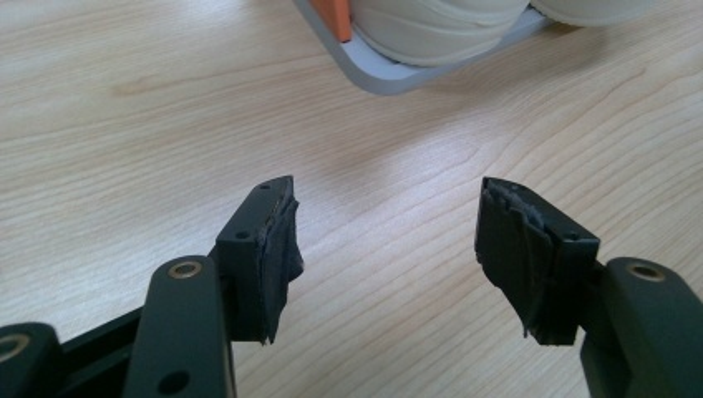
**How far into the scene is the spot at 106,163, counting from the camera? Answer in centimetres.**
14.6 cm

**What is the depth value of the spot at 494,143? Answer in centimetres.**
19.3 cm

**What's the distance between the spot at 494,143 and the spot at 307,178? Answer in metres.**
0.103 m

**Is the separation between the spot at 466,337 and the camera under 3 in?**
no

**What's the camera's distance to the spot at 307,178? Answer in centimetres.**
16.3 cm

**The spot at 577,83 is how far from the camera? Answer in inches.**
8.8 in

